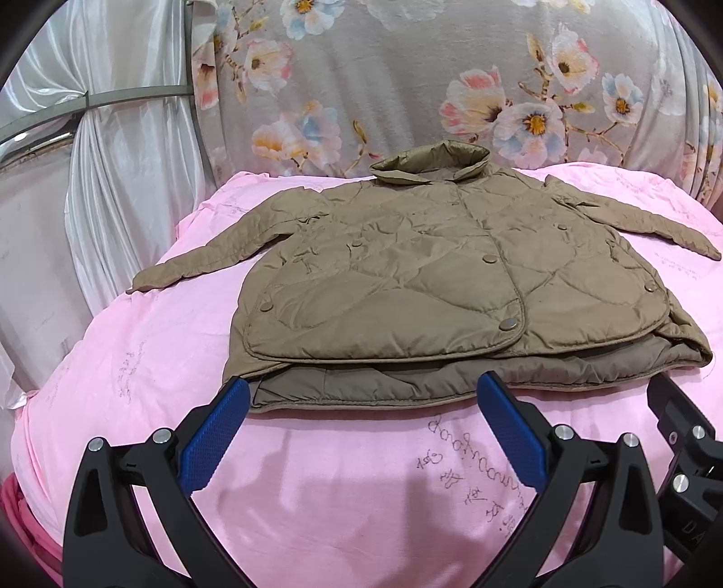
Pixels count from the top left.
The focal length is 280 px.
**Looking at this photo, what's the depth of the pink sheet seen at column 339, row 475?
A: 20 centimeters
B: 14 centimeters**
B

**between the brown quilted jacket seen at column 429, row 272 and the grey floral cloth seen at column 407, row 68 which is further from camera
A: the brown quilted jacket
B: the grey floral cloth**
B

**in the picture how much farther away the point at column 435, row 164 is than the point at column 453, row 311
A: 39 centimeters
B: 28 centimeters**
A

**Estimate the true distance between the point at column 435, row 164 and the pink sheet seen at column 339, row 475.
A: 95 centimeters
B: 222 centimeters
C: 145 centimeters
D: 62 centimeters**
D

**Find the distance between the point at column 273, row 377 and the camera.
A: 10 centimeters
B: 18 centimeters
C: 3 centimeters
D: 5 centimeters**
B

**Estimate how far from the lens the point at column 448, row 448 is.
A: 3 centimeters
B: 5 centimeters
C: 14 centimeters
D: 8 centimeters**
C

